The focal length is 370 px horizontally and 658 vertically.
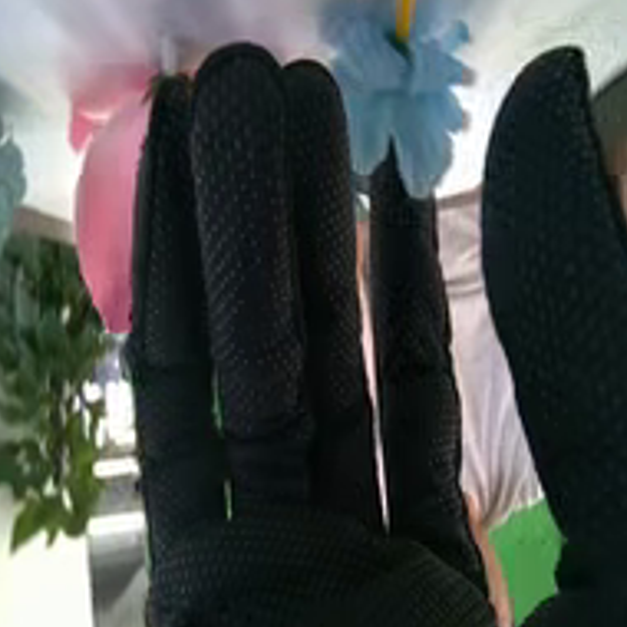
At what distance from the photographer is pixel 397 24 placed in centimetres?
12.7

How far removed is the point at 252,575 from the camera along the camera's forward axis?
0.237 feet

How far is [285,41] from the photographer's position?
130 mm

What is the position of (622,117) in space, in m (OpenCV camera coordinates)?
(0.182, -0.065, 0.223)

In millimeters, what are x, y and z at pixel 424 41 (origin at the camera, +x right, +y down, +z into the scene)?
(39, -54, 134)

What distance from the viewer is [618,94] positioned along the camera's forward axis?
20.1 centimetres

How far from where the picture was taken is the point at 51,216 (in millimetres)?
252

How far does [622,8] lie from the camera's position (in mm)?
139

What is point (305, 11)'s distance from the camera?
11.9cm

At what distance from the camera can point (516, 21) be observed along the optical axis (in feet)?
0.454

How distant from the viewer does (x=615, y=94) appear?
0.662 feet
